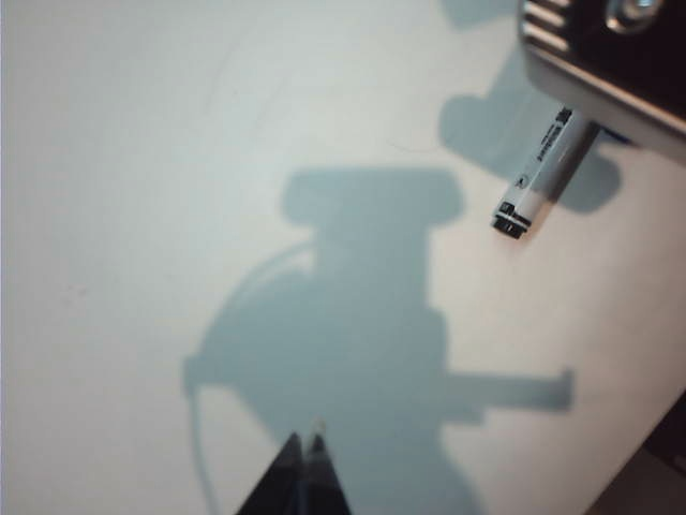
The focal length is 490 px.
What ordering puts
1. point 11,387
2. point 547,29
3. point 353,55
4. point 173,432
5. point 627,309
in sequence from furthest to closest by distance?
point 11,387 → point 173,432 → point 353,55 → point 627,309 → point 547,29

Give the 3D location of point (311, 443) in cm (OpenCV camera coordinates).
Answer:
(-2.1, 9.5, 25.2)

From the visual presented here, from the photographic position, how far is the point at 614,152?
0.697 ft

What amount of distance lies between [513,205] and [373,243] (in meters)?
0.068

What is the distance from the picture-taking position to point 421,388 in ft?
0.780

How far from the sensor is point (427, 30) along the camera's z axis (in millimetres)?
227

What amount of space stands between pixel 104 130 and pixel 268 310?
134 mm

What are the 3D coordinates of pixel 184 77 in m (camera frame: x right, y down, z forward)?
(-0.087, -0.095, 0.255)

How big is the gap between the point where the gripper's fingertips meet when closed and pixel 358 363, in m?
0.150

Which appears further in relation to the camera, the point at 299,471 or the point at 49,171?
the point at 49,171

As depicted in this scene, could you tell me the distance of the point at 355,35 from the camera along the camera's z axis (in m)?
0.235

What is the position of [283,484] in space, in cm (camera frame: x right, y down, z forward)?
(-1.1, 3.7, 8.1)

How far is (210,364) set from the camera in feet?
0.861

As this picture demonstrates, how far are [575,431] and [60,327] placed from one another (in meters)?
0.279

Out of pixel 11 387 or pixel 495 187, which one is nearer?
pixel 495 187

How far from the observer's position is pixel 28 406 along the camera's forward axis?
29.0 centimetres

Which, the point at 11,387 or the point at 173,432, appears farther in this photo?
the point at 11,387

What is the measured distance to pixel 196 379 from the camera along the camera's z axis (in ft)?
0.869

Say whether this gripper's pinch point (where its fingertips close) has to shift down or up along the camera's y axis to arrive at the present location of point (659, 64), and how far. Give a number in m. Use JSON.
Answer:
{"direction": "up", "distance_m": 0.065}

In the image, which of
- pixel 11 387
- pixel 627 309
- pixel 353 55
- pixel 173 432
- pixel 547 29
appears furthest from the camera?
pixel 11 387

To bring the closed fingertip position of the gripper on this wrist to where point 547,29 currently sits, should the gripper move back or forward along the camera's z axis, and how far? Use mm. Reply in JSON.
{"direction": "back", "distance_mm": 24}

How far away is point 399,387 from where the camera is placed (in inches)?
9.46

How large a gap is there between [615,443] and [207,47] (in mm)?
274

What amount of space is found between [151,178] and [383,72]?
13.5 centimetres

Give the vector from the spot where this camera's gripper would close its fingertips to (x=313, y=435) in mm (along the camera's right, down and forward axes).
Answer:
(-11, 53, 157)

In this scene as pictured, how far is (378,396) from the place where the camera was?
243 millimetres
